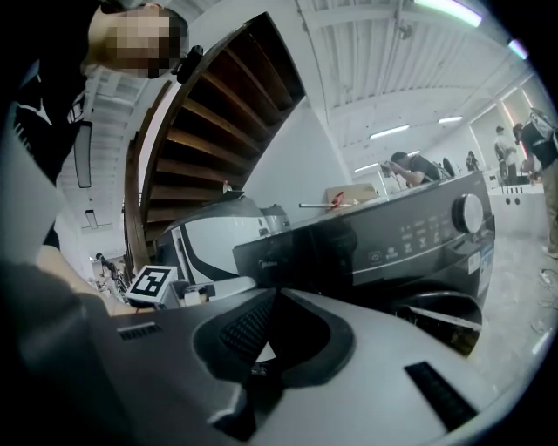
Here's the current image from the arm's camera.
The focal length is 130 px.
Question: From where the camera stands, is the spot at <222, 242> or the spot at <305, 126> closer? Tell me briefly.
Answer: Looks like the spot at <222, 242>.

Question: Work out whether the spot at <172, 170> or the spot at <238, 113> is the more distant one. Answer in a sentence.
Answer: I think the spot at <238, 113>.

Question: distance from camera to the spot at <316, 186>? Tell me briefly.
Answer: Roughly 159.9 centimeters from the viewpoint.

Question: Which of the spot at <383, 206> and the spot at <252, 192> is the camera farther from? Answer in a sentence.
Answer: That would be the spot at <252, 192>.

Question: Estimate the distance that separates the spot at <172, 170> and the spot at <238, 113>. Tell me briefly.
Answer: About 86.8 centimeters apart.

